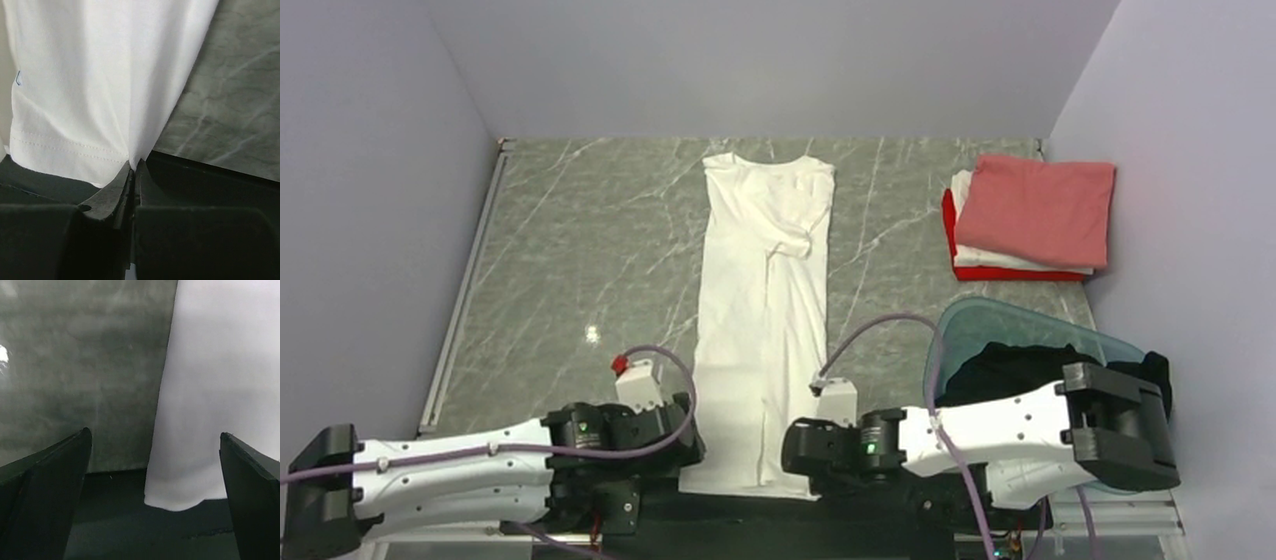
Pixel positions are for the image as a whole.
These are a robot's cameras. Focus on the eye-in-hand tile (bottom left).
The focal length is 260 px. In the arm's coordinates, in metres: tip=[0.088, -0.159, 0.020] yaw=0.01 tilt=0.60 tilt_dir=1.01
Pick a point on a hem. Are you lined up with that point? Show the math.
Hem: at (178, 493)
Going straight down, the gripper lands at: (146, 426)
Error right in the picture ~ 0.021 m
Error up in the picture ~ -0.055 m
Picture right, in the arm's axes = (cos(yaw), sin(yaw)) = (cos(0.01), sin(0.01)) = (1.000, 0.010)
Picture up, in the arm's axes = (-sin(yaw), cos(yaw)) = (-0.010, 1.000)
Move = error right * picture right + error up * picture up = 0.021 * (1.000, 0.010) + (-0.055) * (-0.010, 1.000) = (0.022, -0.055) m
Target = tip + move = (0.088, -0.159) + (0.022, -0.055) = (0.110, -0.214) m
Distance to move = sqrt(0.022**2 + (-0.055)**2) = 0.059 m
Lined up (within 0.02 m)? 0.059 >= 0.02, so no
